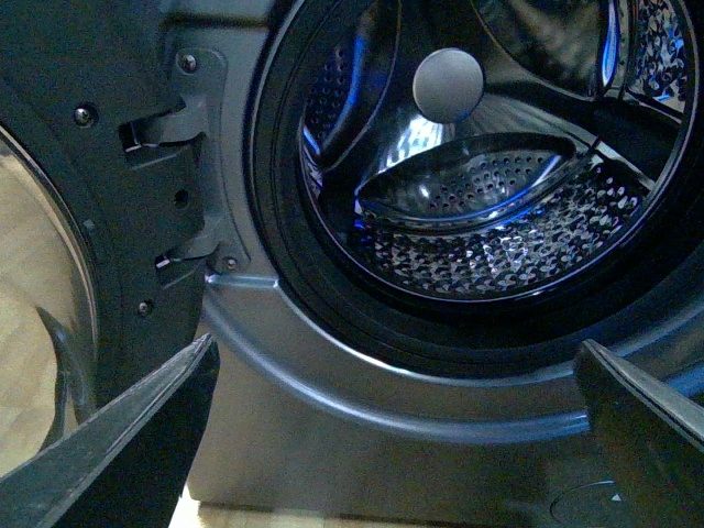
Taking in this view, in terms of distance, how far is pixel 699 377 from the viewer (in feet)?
1.298

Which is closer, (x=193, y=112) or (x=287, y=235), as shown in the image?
(x=193, y=112)

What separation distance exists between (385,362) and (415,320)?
5.3cm

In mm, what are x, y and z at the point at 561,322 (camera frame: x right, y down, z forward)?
(208, 52, 433)

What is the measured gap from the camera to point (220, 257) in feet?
1.152

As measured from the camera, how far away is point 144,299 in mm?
277

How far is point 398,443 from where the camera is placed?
464 millimetres

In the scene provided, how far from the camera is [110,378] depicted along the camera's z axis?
27.0 cm

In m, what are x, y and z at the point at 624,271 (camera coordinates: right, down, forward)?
(0.257, 0.001, 0.410)

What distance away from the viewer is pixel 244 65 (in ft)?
0.883

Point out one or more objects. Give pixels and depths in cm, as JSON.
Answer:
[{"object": "open door", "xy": [76, 221], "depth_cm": 22.0}]

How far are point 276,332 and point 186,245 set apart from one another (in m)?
0.124

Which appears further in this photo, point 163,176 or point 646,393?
point 163,176

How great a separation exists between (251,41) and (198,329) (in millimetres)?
241

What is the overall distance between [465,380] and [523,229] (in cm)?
24.4

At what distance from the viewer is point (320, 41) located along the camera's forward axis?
0.265m

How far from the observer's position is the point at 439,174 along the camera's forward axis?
71.4 cm

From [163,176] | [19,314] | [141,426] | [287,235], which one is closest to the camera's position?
[141,426]
